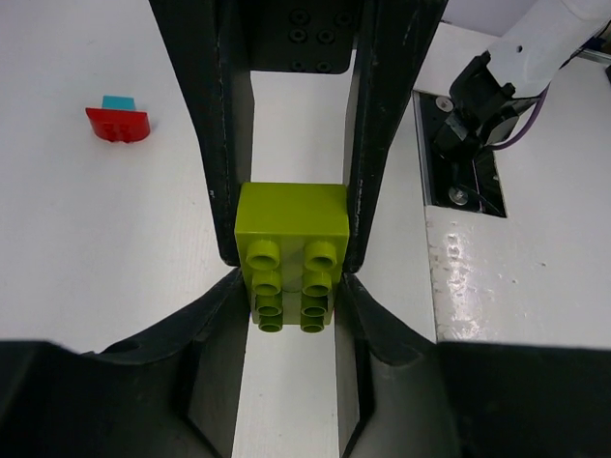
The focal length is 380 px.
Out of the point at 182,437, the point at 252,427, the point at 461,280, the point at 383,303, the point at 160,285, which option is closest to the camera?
the point at 182,437

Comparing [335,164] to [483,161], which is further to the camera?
[483,161]

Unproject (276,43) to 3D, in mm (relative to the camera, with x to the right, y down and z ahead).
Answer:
(-10, -66, 135)

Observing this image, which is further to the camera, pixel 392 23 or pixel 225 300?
pixel 225 300

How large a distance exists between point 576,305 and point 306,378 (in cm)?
37.7

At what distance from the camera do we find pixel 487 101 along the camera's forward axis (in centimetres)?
42.5

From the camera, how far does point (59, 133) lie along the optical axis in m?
0.418

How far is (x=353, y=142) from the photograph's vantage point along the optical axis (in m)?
0.101

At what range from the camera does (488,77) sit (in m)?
0.421

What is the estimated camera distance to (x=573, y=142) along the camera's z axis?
0.633m

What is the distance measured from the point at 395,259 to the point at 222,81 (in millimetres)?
391

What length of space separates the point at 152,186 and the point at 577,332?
0.548 m

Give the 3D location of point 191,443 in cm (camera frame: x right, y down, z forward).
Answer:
(-2.3, 4.3, 7.4)

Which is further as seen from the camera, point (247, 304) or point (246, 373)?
point (246, 373)

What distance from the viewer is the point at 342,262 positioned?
111mm

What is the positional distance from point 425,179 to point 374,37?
45.5cm

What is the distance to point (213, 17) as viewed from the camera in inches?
3.43

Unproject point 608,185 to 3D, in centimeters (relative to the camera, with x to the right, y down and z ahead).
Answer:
(49.0, -7.1, 60.9)

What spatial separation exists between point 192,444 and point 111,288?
0.332 m

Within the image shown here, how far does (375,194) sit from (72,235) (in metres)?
0.370

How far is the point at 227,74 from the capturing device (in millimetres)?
94

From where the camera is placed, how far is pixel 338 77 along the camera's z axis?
0.562m

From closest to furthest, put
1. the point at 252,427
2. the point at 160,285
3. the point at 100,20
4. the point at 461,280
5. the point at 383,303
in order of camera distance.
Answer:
the point at 252,427
the point at 160,285
the point at 383,303
the point at 461,280
the point at 100,20
